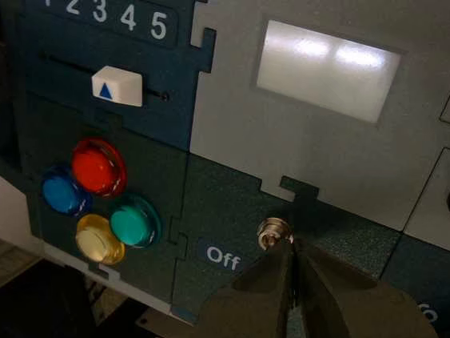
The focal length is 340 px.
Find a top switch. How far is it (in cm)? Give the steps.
Pixel: (116, 83)
Endpoints: (114, 102), (121, 69)
Size in pixels = √((121 − 114)² + (102 − 69)²) = 34 px
True size ≈ 1.5 cm
Depth = focal length × true size / size in pixels = 340 × 1.5 / 34 = 15.0 cm
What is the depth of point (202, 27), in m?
0.136
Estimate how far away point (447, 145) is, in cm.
12.1
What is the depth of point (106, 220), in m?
0.197
